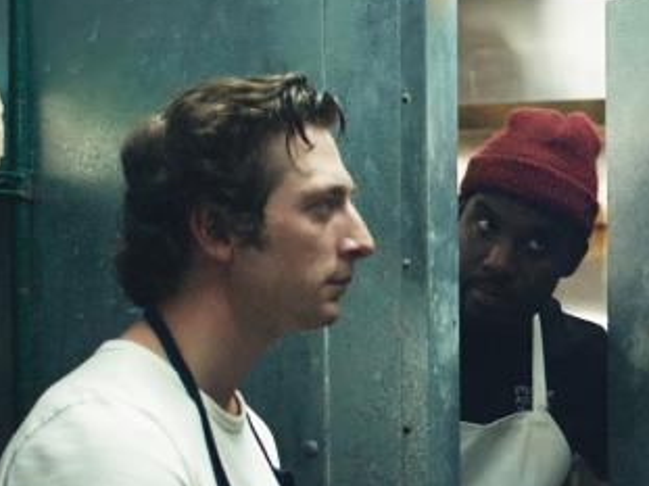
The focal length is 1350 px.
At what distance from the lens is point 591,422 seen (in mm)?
2681

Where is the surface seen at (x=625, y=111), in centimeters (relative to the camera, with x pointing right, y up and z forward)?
(52, 23, 231)

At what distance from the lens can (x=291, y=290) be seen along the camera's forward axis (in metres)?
1.78

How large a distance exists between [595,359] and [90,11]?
3.85ft

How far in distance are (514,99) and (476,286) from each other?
1.46 metres

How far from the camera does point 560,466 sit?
2.64 m

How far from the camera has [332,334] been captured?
227 centimetres

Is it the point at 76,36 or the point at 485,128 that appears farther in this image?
the point at 485,128

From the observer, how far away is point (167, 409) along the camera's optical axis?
1606 millimetres

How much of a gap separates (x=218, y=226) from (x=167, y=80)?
2.39 feet

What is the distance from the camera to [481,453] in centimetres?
264

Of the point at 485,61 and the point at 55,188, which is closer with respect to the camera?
the point at 55,188

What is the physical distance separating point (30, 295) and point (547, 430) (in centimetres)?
101

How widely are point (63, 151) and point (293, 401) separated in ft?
2.08

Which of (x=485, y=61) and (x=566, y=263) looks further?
(x=485, y=61)

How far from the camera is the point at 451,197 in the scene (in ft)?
7.23

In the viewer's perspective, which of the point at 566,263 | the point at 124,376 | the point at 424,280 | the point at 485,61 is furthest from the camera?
the point at 485,61

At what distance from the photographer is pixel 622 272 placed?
2.30 m

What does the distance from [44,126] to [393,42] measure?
27.3 inches

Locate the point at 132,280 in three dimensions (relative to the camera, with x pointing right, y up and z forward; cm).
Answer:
(-25, -5, 184)

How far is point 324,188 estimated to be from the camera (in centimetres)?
181

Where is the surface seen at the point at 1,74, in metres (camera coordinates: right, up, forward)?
(-0.57, 0.30, 2.59)

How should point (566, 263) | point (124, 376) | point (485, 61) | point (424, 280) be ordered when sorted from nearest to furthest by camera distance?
point (124, 376)
point (424, 280)
point (566, 263)
point (485, 61)
